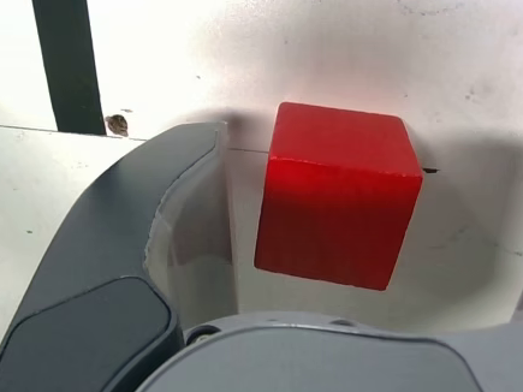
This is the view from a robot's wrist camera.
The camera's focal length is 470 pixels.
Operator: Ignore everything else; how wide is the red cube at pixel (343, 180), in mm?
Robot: approx. 38mm
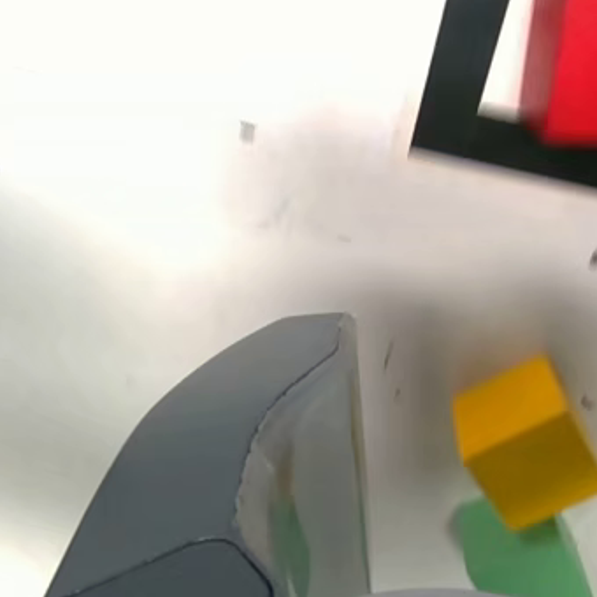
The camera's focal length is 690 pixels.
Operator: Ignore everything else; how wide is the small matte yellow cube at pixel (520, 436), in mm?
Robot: approx. 41mm
